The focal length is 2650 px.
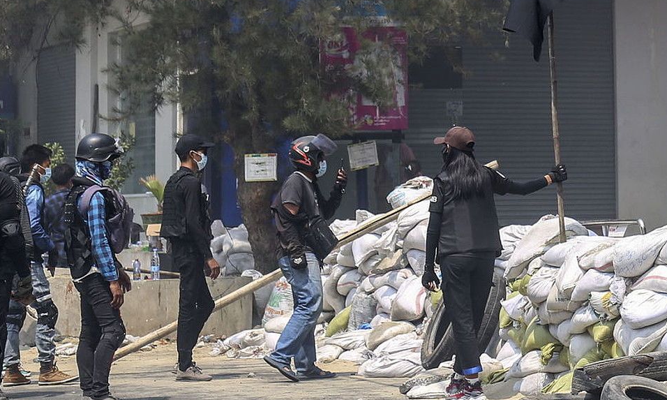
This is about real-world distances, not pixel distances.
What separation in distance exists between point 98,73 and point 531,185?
29526mm

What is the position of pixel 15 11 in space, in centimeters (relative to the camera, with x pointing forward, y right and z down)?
(3538, -426, -252)

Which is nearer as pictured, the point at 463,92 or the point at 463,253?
the point at 463,253

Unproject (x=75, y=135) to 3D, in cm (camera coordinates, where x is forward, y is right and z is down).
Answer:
(4836, -471, -117)

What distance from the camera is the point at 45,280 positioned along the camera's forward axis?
2031 cm

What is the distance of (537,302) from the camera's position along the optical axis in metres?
18.0

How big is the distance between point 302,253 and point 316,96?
10823mm

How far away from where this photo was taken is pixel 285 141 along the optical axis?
36.0 meters

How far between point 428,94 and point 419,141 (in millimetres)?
746

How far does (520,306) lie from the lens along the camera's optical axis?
18875 millimetres

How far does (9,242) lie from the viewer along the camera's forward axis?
14.8 m

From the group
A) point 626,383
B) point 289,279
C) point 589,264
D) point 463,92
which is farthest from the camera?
point 463,92

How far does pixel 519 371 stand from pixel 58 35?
65.5 ft

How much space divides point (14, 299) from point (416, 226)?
269 inches

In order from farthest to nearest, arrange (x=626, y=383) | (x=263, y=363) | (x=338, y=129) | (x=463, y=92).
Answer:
1. (x=463, y=92)
2. (x=338, y=129)
3. (x=263, y=363)
4. (x=626, y=383)

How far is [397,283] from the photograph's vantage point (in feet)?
80.4

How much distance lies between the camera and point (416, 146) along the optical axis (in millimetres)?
41298

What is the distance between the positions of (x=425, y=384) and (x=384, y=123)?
20.9m

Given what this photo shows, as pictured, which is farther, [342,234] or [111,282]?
[342,234]

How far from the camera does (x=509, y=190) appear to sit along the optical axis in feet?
57.4

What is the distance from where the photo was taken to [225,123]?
35.8 m

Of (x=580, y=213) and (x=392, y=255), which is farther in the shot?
(x=580, y=213)

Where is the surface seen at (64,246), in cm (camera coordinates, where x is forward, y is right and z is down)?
(1853, -188, 33)
